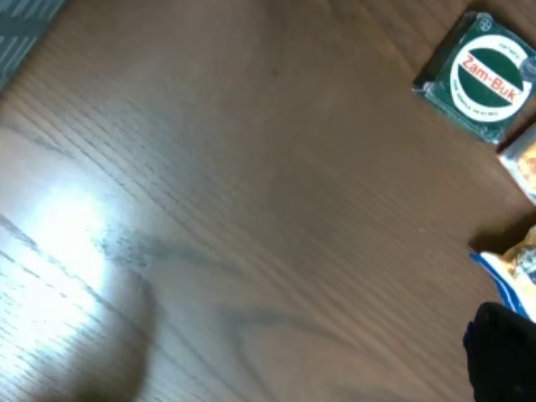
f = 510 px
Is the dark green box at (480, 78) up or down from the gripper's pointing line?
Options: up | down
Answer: down
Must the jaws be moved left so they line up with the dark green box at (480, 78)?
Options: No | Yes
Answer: No
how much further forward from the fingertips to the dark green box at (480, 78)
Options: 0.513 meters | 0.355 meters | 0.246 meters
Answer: 0.246 meters
